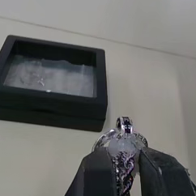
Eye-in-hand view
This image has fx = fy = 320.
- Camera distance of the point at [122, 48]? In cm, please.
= 27.9
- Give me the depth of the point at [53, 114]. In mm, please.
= 177
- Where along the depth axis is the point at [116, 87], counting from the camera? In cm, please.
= 22.5
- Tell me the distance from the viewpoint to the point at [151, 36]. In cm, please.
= 31.2
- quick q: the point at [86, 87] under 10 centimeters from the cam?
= No
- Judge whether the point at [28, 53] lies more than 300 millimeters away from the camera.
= No
